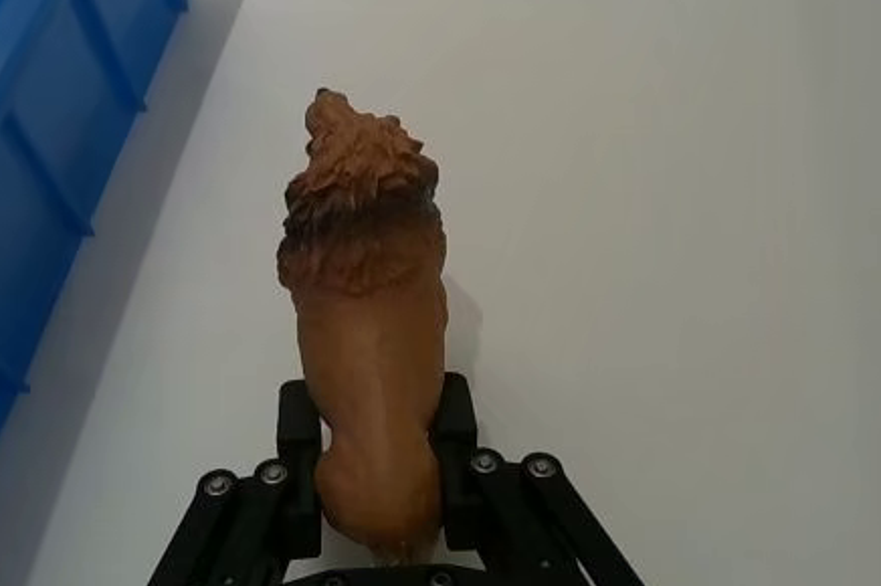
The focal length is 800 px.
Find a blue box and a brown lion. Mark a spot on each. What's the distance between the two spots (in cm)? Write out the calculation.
Blue box: at (13, 182), depth ≈ 18.4 cm
Brown lion: at (364, 304), depth ≈ 16.1 cm
Offset in the image plane ≈ 8.5 cm
Depth offset = 18.4 - 16.1 = 2.3 cm
Straight-line distance = √(offset in the image plane² + depth offset²) = √(8.5² + 2.3²) = 8.8 cm
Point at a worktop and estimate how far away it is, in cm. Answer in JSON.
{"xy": [718, 21], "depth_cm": 26.1}
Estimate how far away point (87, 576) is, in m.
0.175
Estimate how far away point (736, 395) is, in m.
0.190
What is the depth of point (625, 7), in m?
0.267
